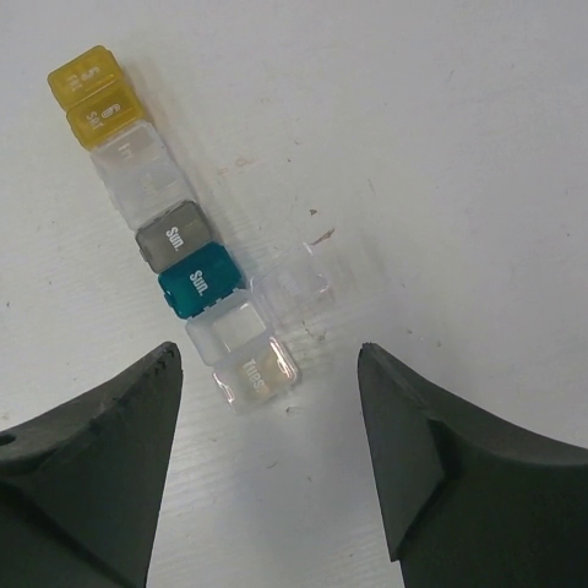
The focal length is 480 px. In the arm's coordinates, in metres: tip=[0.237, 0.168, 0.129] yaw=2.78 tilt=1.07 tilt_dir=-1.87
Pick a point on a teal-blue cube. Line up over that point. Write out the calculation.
Teal-blue cube: at (206, 276)
Going straight down, the gripper lands at: (296, 368)
Gap right in the image ≈ -0.046 m
Gap up in the image ≈ 0.047 m
Image right, in the arm's axes = (cos(yaw), sin(yaw)) = (cos(2.78), sin(2.78)) = (-0.935, 0.354)
Image up, in the arm's axes = (-sin(yaw), cos(yaw)) = (-0.354, -0.935)
Move = gap right × image right + gap up × image up = -0.046 × (-0.935, 0.354) + 0.047 × (-0.354, -0.935) = (0.026, -0.060) m
Target = tip + move = (0.237, 0.168) + (0.026, -0.060) = (0.263, 0.108) m
Distance to move = √(0.026² + (-0.060)²) = 0.065 m
Lined up to begin with (within 0.02 m)? 0.065 ≥ 0.02, so no
